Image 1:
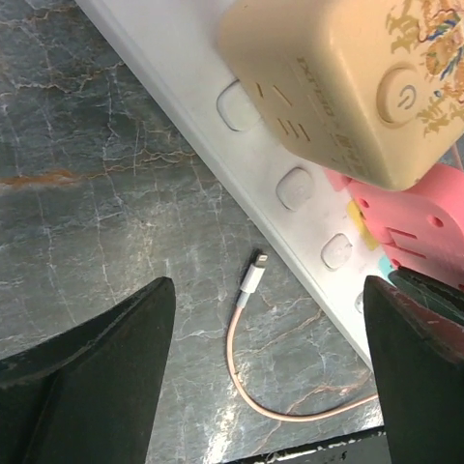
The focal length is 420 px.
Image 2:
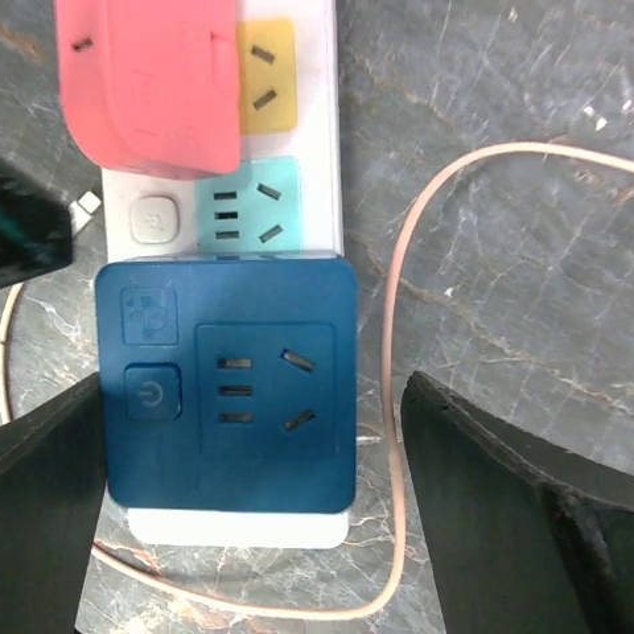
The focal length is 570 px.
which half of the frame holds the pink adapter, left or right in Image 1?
right
